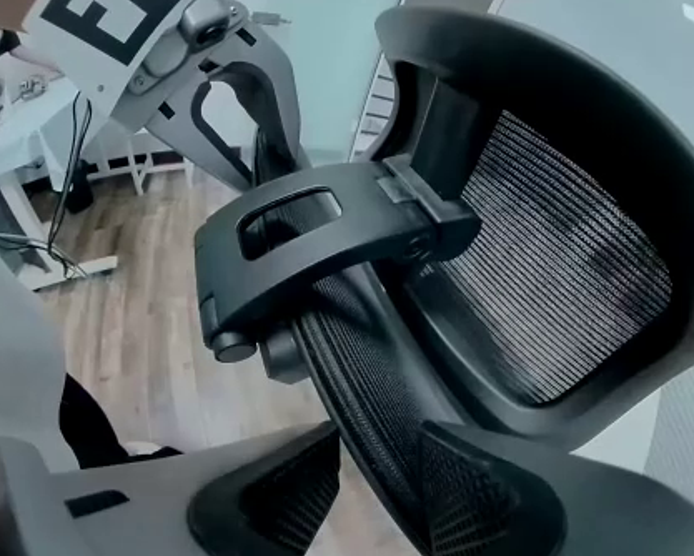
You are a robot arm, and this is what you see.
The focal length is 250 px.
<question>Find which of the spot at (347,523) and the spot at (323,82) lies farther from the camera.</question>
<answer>the spot at (323,82)</answer>
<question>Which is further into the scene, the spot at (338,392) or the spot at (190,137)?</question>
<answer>the spot at (190,137)</answer>
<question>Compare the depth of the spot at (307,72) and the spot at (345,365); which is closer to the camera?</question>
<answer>the spot at (345,365)</answer>
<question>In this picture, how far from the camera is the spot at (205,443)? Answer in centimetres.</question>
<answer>67.9 centimeters</answer>
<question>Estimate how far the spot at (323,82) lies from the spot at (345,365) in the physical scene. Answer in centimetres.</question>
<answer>192.8 centimeters</answer>
